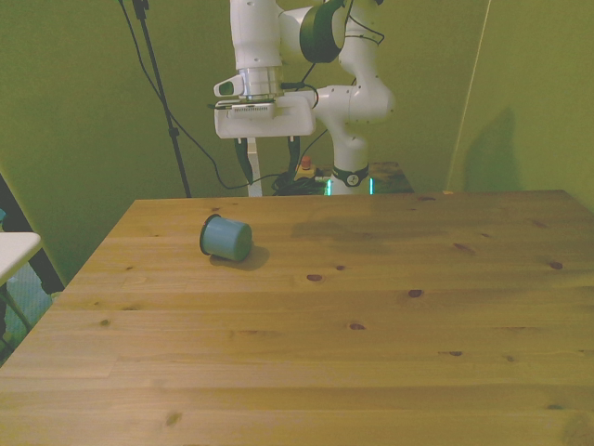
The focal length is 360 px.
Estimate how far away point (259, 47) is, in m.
0.631
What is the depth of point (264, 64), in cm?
64.1
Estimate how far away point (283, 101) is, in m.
0.678
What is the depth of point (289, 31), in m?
0.666
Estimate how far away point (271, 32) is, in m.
0.630
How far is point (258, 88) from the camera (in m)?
0.655
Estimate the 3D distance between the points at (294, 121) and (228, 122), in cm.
13.4
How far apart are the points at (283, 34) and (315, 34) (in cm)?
6.7
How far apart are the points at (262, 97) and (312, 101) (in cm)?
9.4
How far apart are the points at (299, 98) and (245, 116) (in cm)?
11.3
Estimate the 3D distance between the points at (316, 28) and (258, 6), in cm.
10.6
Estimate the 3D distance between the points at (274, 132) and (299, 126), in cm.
5.1
